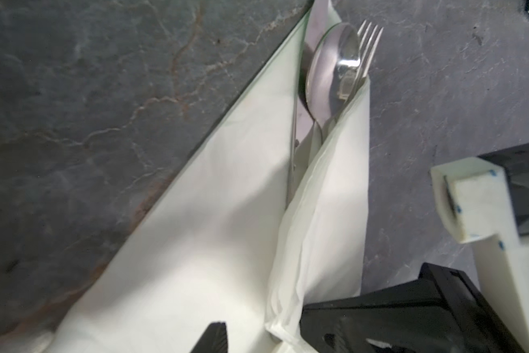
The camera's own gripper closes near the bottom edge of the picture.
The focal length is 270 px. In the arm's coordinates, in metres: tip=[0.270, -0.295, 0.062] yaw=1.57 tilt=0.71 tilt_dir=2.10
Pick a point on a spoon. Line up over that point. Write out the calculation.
Spoon: pixel (332, 76)
Where the gripper would land: (214, 284)
Gap right in the picture ≈ 0.066 m
Gap up in the picture ≈ 0.097 m
Picture right, in the arm's axes = (cos(yaw), sin(yaw)) = (cos(1.57), sin(1.57)) = (0.001, 1.000)
Picture up, in the arm's axes = (-sin(yaw), cos(yaw)) = (-1.000, 0.001)
Move = gap right * picture right + gap up * picture up = 0.066 * (0.001, 1.000) + 0.097 * (-1.000, 0.001) = (-0.097, 0.066) m
New position = tip + move = (0.270, -0.295) + (-0.097, 0.066) = (0.173, -0.229) m
Length of the move = sqrt((-0.097)^2 + 0.066^2) = 0.117 m
Lined up before the move (within 0.02 m)? 0.117 >= 0.02, so no
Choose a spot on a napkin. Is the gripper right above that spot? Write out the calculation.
Napkin: pixel (224, 255)
Where the gripper would land: (214, 284)
Gap right in the picture ≈ 0.006 m
Gap up in the picture ≈ 0.013 m
Picture right, in the arm's axes = (cos(yaw), sin(yaw)) = (cos(1.57), sin(1.57)) = (0.001, 1.000)
Picture up, in the arm's axes = (-sin(yaw), cos(yaw)) = (-1.000, 0.001)
Move = gap right * picture right + gap up * picture up = 0.006 * (0.001, 1.000) + 0.013 * (-1.000, 0.001) = (-0.013, 0.006) m
New position = tip + move = (0.270, -0.295) + (-0.013, 0.006) = (0.257, -0.289) m
Length of the move = sqrt((-0.013)^2 + 0.006^2) = 0.014 m
Lined up (within 0.02 m)? 0.014 < 0.02, so yes
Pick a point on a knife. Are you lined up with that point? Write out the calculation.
Knife: pixel (308, 140)
Where the gripper would land: (214, 284)
Gap right in the picture ≈ 0.058 m
Gap up in the picture ≈ 0.064 m
Picture right, in the arm's axes = (cos(yaw), sin(yaw)) = (cos(1.57), sin(1.57)) = (0.001, 1.000)
Picture up, in the arm's axes = (-sin(yaw), cos(yaw)) = (-1.000, 0.001)
Move = gap right * picture right + gap up * picture up = 0.058 * (0.001, 1.000) + 0.064 * (-1.000, 0.001) = (-0.064, 0.058) m
New position = tip + move = (0.270, -0.295) + (-0.064, 0.058) = (0.206, -0.237) m
Length of the move = sqrt((-0.064)^2 + 0.058^2) = 0.086 m
Lined up (within 0.02 m)? 0.086 >= 0.02, so no
